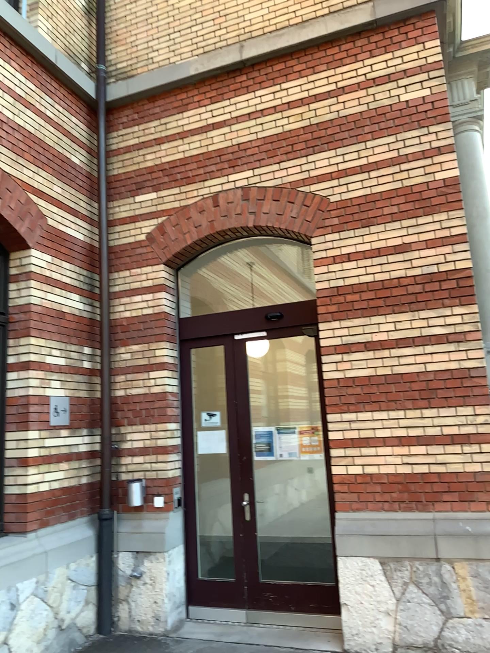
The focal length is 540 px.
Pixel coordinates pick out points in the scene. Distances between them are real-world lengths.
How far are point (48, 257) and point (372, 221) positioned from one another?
9.43ft

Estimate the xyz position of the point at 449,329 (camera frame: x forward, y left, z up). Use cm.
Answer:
(429, -163, -8)

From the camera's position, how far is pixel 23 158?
4680 mm

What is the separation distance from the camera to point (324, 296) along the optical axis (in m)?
4.72

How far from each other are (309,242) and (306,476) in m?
2.11

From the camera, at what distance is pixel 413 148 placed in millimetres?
4598

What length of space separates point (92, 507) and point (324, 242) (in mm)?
3080

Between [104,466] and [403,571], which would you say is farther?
[104,466]

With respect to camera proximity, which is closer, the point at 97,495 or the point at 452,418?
the point at 452,418

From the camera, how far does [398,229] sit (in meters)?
4.55

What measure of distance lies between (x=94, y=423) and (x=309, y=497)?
80.7 inches

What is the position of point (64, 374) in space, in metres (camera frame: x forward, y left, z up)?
(4.84, 1.61, -0.50)

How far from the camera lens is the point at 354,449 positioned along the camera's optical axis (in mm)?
4398

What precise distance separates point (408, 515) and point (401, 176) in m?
2.76

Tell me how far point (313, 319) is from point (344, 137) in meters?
1.68

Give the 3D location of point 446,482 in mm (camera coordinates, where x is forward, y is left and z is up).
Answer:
(4105, -1535, -1233)

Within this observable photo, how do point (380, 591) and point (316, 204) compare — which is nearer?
point (380, 591)

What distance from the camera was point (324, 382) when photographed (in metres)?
4.59

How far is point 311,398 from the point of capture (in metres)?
4.95

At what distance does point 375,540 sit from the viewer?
13.6ft

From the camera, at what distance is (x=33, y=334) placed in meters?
4.66
